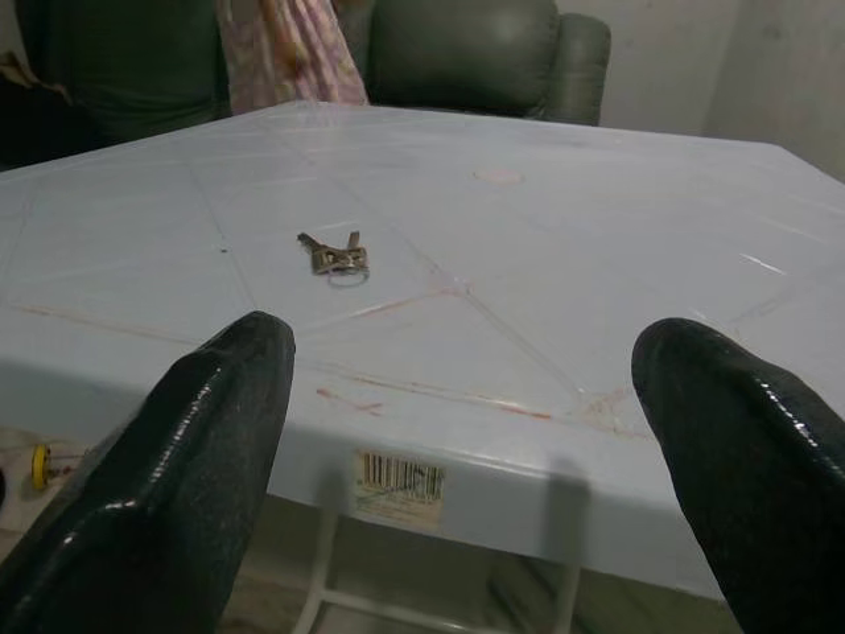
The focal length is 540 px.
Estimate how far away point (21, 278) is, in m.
0.27
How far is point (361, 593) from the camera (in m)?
0.88
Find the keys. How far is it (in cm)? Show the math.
Pixel: (338, 255)
Opposite edges: (309, 253), (366, 253)
Span in the image = 366 - 309 = 57 px
Physical span ~ 3.2 cm
Depth = focal length * physical span / span in the image = 540 * 3.2 / 57 = 30.3 cm
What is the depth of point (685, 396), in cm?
8.4
